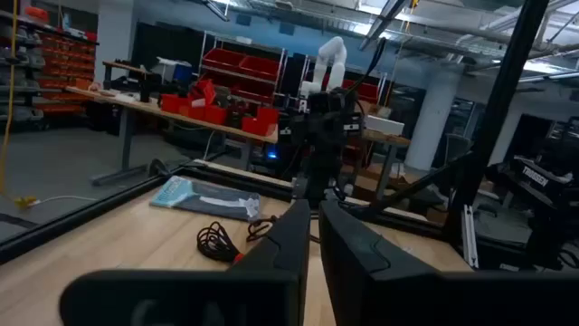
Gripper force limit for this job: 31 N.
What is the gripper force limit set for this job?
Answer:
31 N.
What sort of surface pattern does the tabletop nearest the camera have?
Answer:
Light wood grain.
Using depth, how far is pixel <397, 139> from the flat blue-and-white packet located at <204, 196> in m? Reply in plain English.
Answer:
Roughly 2.05 meters in a straight line.
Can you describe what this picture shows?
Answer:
A gripper's dark fingers point over a light wooden tabletop with a flat packet and a coiled black cable, in a workshop with benches, red bins and robot equipment behind.
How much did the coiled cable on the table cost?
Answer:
Can't tell from the photo.
